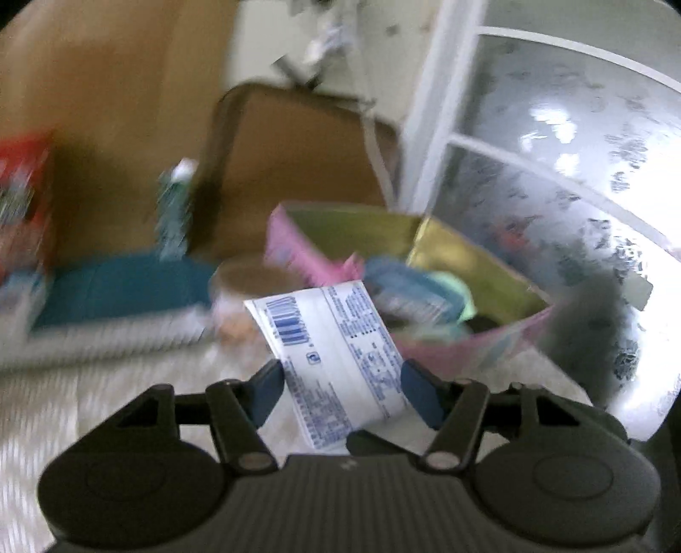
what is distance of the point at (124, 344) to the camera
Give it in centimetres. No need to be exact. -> Depth: 23 cm.
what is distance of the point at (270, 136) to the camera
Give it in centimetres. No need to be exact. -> Depth: 44 cm.
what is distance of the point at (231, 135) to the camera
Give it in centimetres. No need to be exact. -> Depth: 41 cm.
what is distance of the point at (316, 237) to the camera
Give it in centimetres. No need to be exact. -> Depth: 47 cm.
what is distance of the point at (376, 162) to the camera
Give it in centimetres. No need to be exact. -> Depth: 55 cm.
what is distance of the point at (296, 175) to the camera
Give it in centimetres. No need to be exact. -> Depth: 49 cm.
